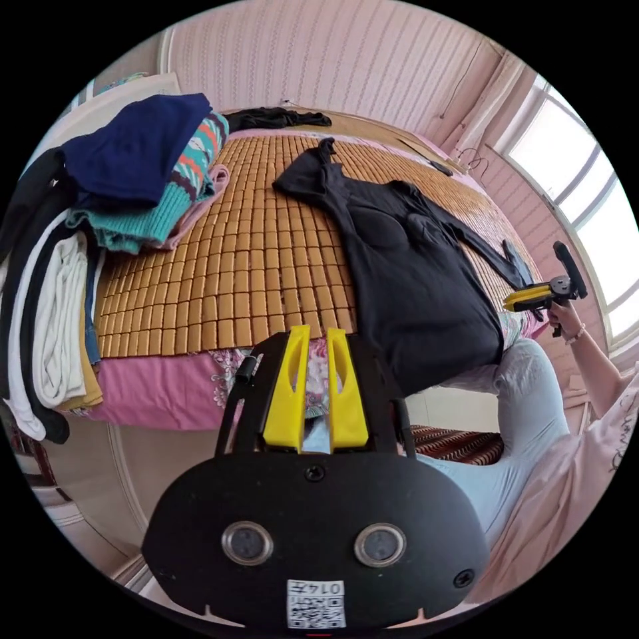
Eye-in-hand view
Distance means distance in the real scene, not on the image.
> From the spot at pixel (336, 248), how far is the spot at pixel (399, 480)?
326 mm.
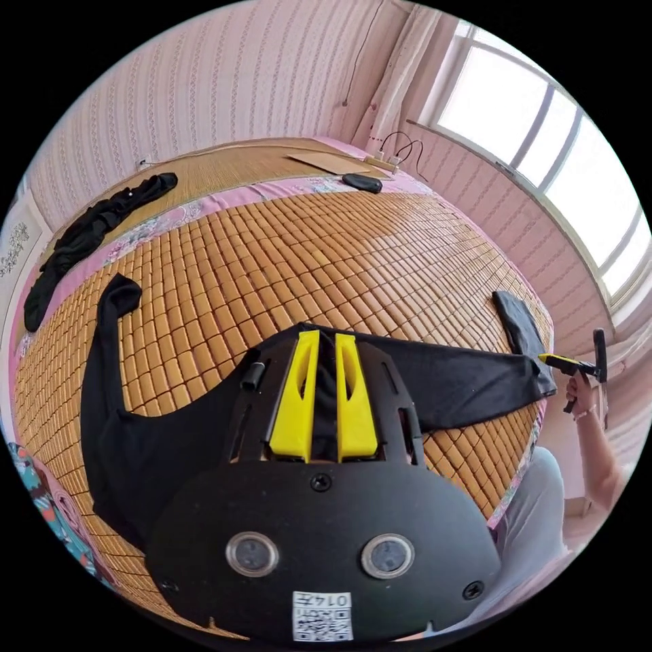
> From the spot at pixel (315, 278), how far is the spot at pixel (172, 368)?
250 mm.
